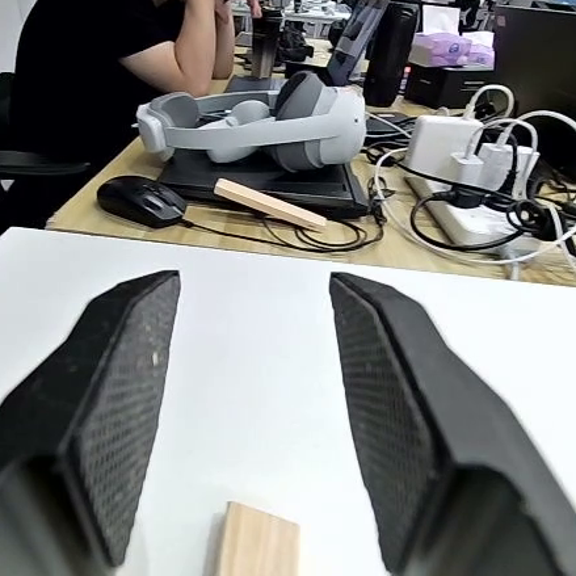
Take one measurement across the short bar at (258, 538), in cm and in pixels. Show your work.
Physical size ≈ 3.9 cm
Edge pixels: (221, 538), (301, 538)
Size in pixels = 301 - 221 = 80 px
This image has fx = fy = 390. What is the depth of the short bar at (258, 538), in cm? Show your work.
Distance from the camera = focal length × physical size / size in pixels = 390 × 3.9 / 80 = 19.0 cm
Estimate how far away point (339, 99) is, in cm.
47.9
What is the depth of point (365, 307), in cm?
7.4
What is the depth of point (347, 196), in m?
0.477
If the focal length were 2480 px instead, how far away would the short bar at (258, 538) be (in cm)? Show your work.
Distance from the camera = focal length × physical size / size in pixels = 2480 × 3.9 / 80 = 120.9 cm
